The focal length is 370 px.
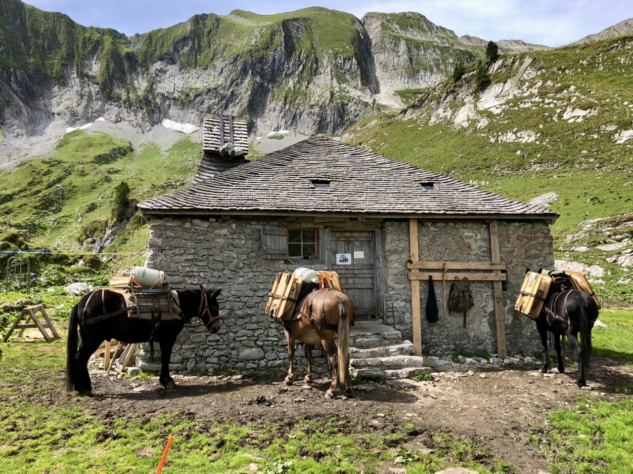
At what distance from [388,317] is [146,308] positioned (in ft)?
18.2

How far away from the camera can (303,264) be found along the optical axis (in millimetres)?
9242

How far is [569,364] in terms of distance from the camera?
8.74m

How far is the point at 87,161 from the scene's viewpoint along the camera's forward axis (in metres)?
65.6

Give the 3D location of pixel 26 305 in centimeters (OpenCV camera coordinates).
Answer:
(-991, 234, 1268)

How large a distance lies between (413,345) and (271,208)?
4520 mm

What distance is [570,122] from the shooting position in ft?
110

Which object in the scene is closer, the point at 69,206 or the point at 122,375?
the point at 122,375

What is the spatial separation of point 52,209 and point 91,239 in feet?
72.8

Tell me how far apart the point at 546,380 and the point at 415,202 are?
193 inches

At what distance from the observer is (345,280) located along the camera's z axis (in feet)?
32.0

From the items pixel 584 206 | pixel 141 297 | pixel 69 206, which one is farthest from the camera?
pixel 69 206

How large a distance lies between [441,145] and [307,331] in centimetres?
3948

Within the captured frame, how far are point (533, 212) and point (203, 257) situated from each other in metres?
8.31

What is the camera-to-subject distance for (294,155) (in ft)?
39.2

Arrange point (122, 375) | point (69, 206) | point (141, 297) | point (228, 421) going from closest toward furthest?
point (228, 421) < point (141, 297) < point (122, 375) < point (69, 206)

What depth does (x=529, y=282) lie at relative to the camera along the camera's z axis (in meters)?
8.11

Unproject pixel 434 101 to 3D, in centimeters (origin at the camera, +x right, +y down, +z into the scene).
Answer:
(1744, -2000, 5491)

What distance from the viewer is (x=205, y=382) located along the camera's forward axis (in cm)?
762

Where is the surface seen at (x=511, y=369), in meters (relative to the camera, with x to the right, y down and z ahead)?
(4.61, 3.13, 8.77)

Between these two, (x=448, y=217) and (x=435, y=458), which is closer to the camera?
(x=435, y=458)

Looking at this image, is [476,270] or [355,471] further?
[476,270]

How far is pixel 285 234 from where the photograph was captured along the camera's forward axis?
9.08 metres
